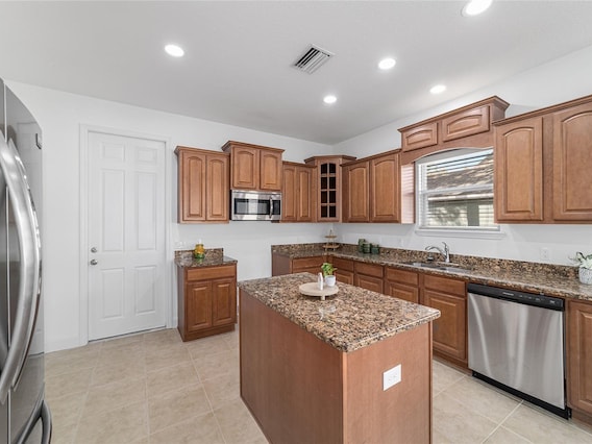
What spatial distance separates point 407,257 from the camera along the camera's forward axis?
3.90 m

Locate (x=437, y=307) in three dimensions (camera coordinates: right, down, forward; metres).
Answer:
(1.48, 0.90, 2.84)

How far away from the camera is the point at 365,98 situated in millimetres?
3382

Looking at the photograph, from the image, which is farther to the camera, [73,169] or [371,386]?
[73,169]

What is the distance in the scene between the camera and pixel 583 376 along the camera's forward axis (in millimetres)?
1895

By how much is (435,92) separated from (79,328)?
5009mm

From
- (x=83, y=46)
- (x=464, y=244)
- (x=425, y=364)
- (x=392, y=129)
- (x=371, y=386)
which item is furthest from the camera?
(x=392, y=129)

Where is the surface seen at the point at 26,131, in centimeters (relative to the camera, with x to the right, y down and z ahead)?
(-117, -39, 125)

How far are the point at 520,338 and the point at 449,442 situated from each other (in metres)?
1.01

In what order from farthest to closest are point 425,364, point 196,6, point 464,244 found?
point 464,244 > point 196,6 > point 425,364

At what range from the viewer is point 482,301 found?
2.41 m

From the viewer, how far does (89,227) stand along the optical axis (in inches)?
136

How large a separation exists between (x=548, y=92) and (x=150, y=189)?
4606 mm

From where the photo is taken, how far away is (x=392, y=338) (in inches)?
54.3

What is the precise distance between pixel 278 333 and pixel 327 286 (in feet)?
1.47

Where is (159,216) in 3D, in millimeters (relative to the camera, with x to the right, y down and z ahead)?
(-1850, -78, 3870)

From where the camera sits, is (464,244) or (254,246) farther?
(254,246)

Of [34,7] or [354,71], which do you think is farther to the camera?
[354,71]

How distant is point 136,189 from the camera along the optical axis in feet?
12.2

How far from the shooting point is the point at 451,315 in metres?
2.68

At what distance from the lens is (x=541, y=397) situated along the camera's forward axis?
2081mm

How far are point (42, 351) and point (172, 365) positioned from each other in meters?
1.62

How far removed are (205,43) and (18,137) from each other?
1.71 meters
